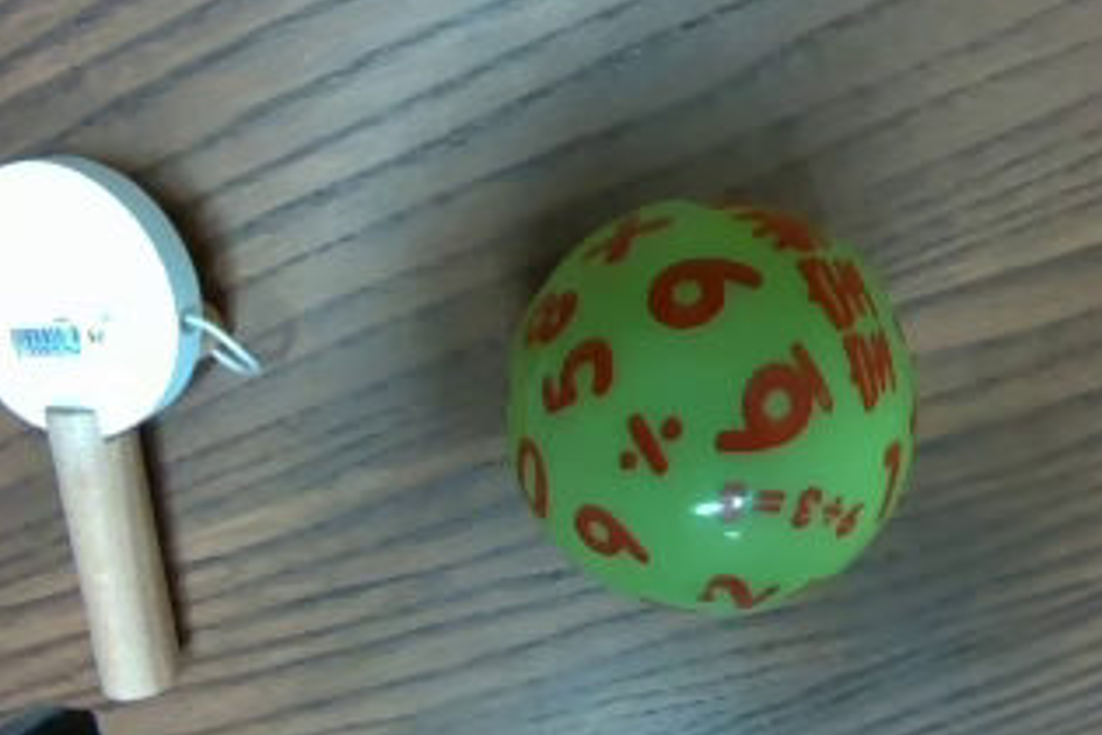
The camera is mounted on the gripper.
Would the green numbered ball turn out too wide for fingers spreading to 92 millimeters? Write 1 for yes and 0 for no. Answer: 0
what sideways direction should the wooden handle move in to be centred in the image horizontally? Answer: right
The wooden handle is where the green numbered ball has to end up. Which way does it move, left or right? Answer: left
